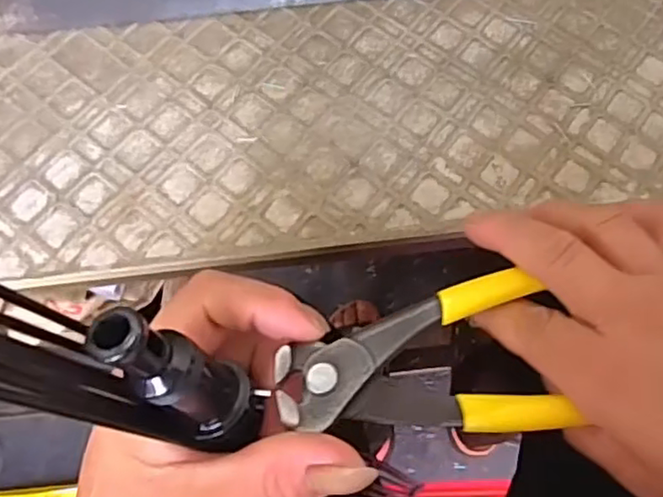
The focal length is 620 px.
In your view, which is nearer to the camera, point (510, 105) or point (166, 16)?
point (510, 105)

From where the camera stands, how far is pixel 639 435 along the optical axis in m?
0.19

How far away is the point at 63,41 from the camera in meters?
0.36

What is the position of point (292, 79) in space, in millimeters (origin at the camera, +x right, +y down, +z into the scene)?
(-20, -91, 334)

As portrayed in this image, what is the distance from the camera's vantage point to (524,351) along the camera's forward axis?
213mm

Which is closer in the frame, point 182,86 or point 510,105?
point 510,105

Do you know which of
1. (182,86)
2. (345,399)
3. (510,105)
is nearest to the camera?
(345,399)

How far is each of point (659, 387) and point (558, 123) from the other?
16.2cm

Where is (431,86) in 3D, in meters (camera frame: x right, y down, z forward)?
(0.053, -0.087, 0.320)

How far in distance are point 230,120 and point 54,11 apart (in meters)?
0.12

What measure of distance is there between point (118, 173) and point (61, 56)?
85mm

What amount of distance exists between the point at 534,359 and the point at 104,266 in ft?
0.68

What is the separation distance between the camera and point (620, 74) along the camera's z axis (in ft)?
1.00

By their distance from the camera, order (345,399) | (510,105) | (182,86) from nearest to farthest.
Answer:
(345,399) < (510,105) < (182,86)

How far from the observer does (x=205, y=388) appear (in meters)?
0.20

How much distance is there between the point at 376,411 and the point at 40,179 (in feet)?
0.72

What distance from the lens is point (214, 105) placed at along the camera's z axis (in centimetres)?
33.6

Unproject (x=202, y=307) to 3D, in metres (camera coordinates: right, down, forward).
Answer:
(-0.039, 0.018, 0.209)

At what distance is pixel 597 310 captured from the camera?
20.1 centimetres

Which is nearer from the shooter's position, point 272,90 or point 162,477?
point 162,477

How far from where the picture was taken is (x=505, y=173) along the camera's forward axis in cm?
29.7

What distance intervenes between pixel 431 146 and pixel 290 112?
0.08 metres

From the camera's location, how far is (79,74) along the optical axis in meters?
0.35
